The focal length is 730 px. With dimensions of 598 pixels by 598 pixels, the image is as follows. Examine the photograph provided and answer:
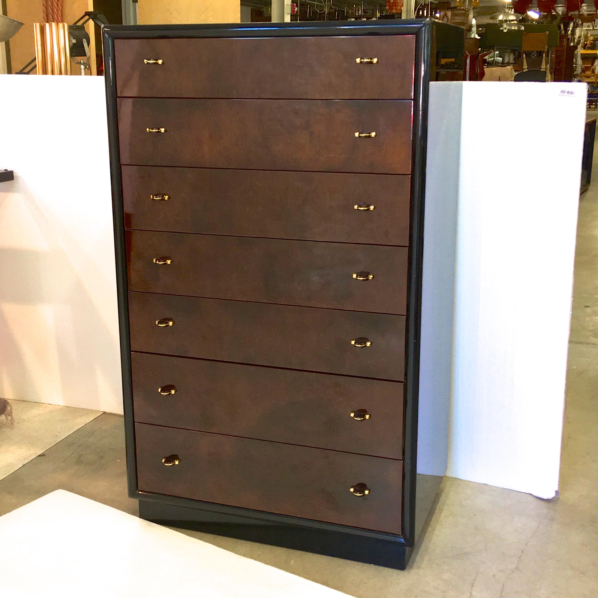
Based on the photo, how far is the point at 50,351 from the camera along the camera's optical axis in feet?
10.3

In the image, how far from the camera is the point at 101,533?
1.57m

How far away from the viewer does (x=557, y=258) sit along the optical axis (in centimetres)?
223

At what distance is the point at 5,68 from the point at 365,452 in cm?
483

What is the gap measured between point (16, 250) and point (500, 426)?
206cm

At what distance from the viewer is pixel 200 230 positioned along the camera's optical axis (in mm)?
1939

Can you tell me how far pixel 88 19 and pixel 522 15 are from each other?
55.7 feet

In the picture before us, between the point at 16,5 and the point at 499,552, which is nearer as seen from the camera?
the point at 499,552

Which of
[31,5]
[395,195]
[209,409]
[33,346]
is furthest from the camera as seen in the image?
[31,5]

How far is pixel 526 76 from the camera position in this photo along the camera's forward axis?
2.92m

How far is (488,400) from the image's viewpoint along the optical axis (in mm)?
2436

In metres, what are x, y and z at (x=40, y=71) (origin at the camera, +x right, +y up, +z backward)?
(-1.06, 0.93, -2.97)

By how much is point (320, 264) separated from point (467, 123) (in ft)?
2.39

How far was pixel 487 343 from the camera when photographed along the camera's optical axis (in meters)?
2.39

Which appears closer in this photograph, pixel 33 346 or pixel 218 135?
pixel 218 135

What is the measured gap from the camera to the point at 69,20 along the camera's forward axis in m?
5.10

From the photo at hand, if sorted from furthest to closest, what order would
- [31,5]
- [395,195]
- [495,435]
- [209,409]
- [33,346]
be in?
[31,5]
[33,346]
[495,435]
[209,409]
[395,195]

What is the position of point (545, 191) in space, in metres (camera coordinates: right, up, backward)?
(0.75, 0.33, -2.20)

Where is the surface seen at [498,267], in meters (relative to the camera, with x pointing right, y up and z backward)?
(0.64, 0.10, -2.32)

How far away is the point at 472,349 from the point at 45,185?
1.80 metres

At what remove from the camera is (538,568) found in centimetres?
204

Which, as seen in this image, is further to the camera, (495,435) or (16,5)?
(16,5)

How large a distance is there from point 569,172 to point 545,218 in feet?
0.50
